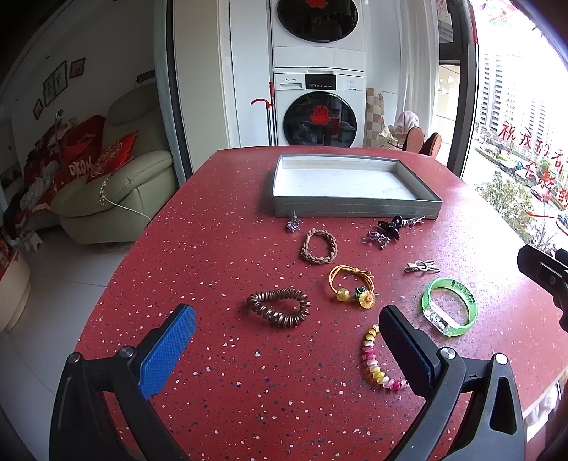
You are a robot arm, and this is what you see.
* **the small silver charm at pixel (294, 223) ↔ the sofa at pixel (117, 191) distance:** 99.0 cm.
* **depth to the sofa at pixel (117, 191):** 81.0 cm.
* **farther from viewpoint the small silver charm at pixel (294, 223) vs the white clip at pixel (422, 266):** The small silver charm.
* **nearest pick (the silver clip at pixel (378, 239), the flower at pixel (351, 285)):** The flower.
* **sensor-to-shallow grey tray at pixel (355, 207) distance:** 32.1 cm.
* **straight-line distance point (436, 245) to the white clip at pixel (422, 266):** 6.8 cm.
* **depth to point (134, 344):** 17.6 cm.
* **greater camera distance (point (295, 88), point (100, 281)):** Point (295, 88).
